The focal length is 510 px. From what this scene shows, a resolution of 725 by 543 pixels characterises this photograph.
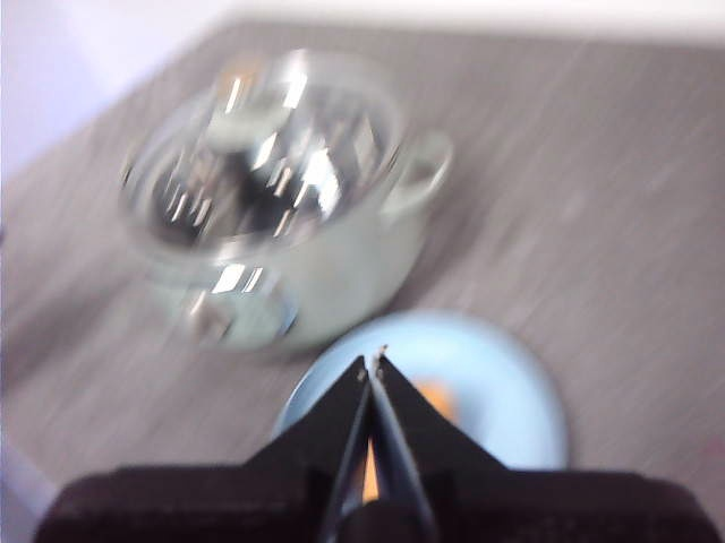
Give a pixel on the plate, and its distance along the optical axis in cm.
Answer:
(500, 385), 39.0 cm

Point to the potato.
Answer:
(429, 397)

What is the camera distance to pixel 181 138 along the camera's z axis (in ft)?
1.50

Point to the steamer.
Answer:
[282,215]

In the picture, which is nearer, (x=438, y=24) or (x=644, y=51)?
(x=644, y=51)

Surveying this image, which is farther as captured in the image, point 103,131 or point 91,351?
point 103,131

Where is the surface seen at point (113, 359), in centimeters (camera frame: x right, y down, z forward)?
(-24.5, 8.5, 48.8)

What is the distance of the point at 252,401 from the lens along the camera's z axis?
43.0 cm

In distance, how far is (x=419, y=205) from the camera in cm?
38.4

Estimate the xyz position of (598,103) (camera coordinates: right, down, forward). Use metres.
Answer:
(0.269, -0.198, 0.609)

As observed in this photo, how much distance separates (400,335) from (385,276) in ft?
0.17

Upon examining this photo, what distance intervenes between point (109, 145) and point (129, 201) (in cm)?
42.6

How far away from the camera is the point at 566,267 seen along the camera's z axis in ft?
1.50

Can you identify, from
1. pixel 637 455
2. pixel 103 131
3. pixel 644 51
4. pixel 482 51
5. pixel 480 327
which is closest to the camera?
pixel 637 455

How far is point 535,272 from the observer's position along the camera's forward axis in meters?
0.46

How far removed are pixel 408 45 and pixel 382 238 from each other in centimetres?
51.4

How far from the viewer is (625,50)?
0.67 m

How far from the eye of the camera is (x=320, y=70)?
18.34 inches

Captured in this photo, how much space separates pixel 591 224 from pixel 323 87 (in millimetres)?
281

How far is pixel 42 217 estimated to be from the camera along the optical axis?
674mm
